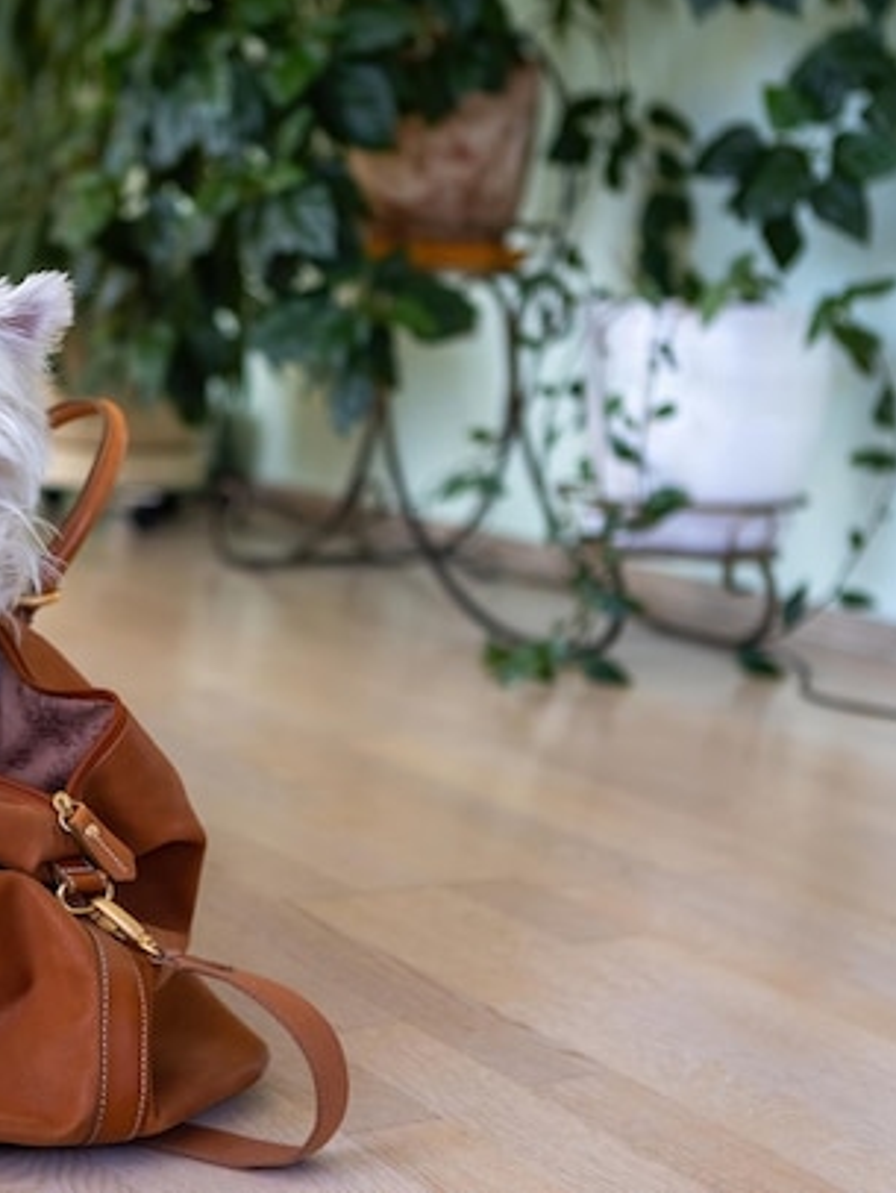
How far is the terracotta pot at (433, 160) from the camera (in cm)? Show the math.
Opposite edges: (348, 155), (529, 154)
Physical size: about 28.0 cm
Size in the image = sqrt((529 - 348)^2 + (155 - 154)^2) = 181 px
Focal length: about 2050 px
Distance = focal length * physical size / size in the image = 2050 * 28.0 / 181 = 317.1 cm
